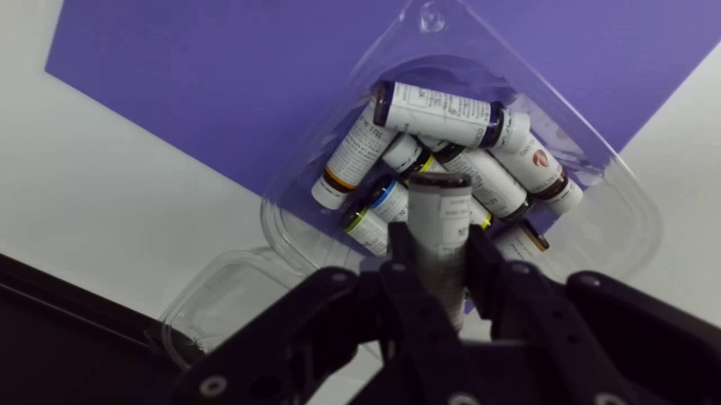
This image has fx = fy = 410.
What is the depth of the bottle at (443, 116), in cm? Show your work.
Real size ≈ 7.6 cm
Endpoints: (375, 103), (525, 132)
Apparent size = √((525 − 375)² + (132 − 103)²) = 153 px
Depth = focal length × real size ÷ apparent size = 410 × 7.6 ÷ 153 = 20.4 cm
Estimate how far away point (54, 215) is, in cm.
29.7
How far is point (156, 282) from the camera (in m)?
0.32
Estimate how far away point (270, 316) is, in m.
0.10
